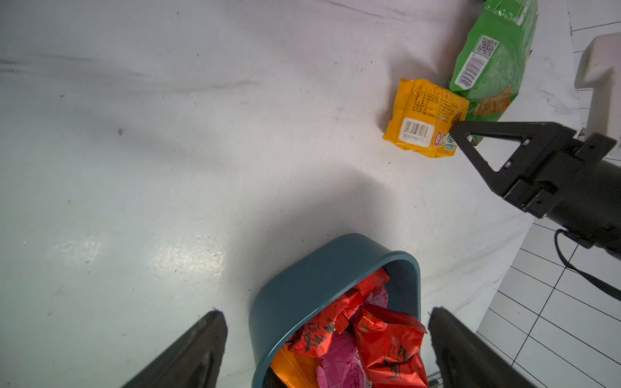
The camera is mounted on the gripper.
Q: by how far is the yellow sachet at <430, 108> above or below the gripper axis in the wrist cam image
Use m. Use a full sentence.
A: In gripper coordinates, the vertical delta from the gripper's pointing axis to the yellow sachet at <430, 108> is 0.063 m up.
Q: Looking at the image, how far left or right of the fingertips is the white barcode label at <417, 131> (m)? Use a full sentence.
A: With respect to the gripper tips, the lateral displacement of the white barcode label at <417, 131> is 0.095 m right.
Q: In the left-right direction, how far is the green snack packet from the fingers (m)? Use a full sentence.
A: To be in line with the green snack packet, the fingertips should slide 0.165 m right.
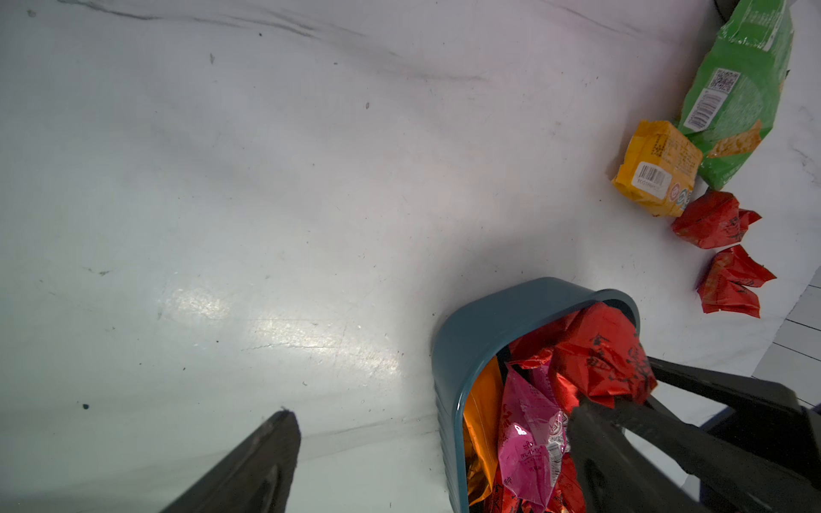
Q: by how far is the white barcode label at <651, 178> above or below the gripper axis in the wrist cam image
Use m. Use a full sentence.
A: In gripper coordinates, the vertical delta from the gripper's pointing axis to the white barcode label at <651, 178> is 0.036 m up.
Q: Looking at the image, how far left or right of the fingertips is the QR code at <725, 77> (m)? Use a full sentence.
A: With respect to the gripper tips, the lateral displacement of the QR code at <725, 77> is 0.247 m right.
Q: In the left-right direction, how far is the green snack packet from the fingers (m)? Use a full sentence.
A: To be in line with the green snack packet, the fingertips should slide 0.253 m right.
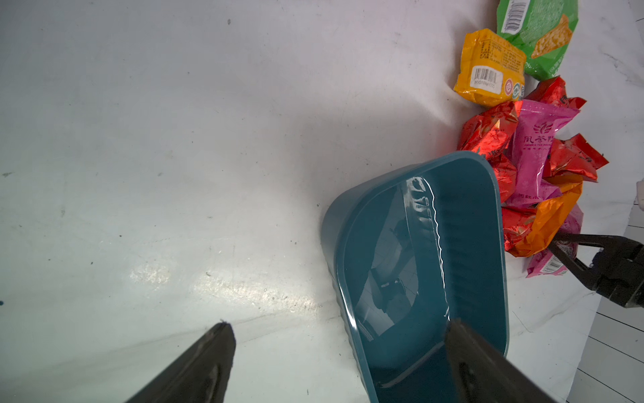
Q: by how far is the white barcode label at <486, 79> above or below the gripper axis in the wrist cam image
Use m. Use a full sentence.
A: In gripper coordinates, the vertical delta from the gripper's pointing axis to the white barcode label at <486, 79> is 0.088 m up.
Q: Looking at the image, how far left or right of the fingertips is the white barcode label at <486, 79> (m)? Use a full sentence.
A: With respect to the gripper tips, the lateral displacement of the white barcode label at <486, 79> is 0.158 m right.
Q: In the left-right direction, how far is the green snack packet from the fingers (m)? Use a full sentence.
A: To be in line with the green snack packet, the fingertips should slide 0.214 m right.
